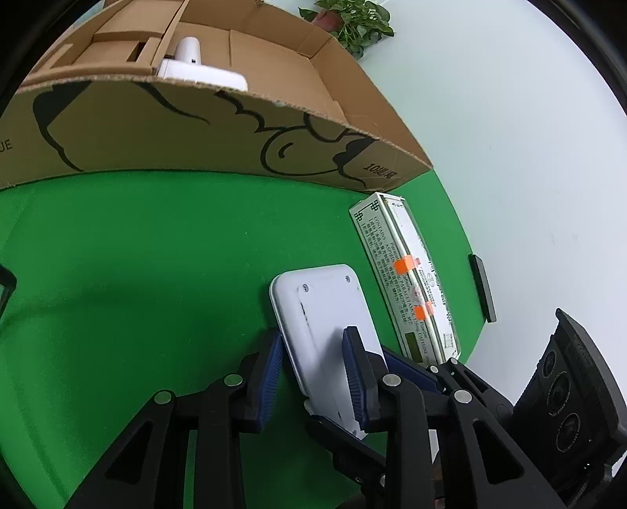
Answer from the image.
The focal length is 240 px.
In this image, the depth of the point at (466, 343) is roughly 0.363 m.
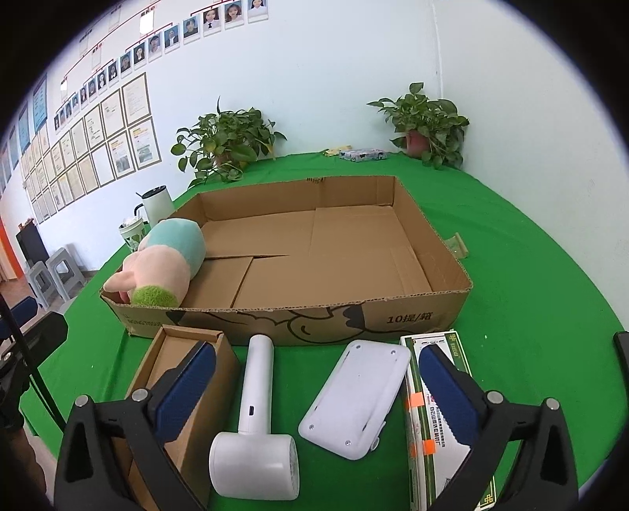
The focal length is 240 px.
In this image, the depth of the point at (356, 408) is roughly 0.150 m.
